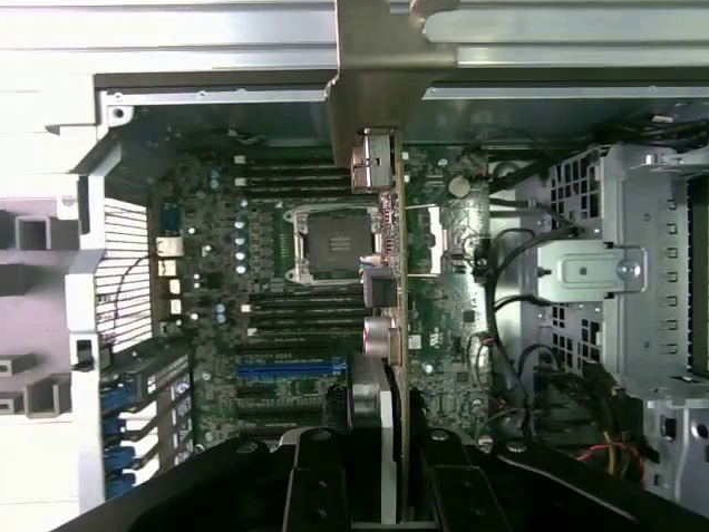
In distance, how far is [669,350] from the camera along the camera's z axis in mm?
342

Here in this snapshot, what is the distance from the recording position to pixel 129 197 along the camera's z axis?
33.7 cm

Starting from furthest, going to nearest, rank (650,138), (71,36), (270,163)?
(270,163), (650,138), (71,36)

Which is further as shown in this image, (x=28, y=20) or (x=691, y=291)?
(x=691, y=291)

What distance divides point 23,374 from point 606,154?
55.8cm

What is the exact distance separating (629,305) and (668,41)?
0.605 feet

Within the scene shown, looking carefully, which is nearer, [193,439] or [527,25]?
[527,25]

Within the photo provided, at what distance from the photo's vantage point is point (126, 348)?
32.6 cm

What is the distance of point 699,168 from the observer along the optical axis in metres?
0.308

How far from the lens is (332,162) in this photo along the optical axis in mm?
409

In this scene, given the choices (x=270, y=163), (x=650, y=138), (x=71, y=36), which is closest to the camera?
(x=71, y=36)

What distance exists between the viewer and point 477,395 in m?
0.420

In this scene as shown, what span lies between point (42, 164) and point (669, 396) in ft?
1.868

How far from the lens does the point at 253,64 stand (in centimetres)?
26.0

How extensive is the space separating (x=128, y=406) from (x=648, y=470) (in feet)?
1.285

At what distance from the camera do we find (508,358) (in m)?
0.404

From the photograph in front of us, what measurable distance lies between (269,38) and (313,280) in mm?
213

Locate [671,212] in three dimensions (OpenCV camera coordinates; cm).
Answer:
(24.7, -4.2, 33.9)

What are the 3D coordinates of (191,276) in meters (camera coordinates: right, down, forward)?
(-0.152, 0.009, 0.406)

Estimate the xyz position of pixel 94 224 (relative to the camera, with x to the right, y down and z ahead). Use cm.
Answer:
(-16.4, -2.6, 27.5)

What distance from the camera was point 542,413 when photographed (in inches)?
14.30

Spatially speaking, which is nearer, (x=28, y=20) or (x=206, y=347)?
(x=28, y=20)

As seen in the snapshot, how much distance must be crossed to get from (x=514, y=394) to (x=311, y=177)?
27.9 centimetres
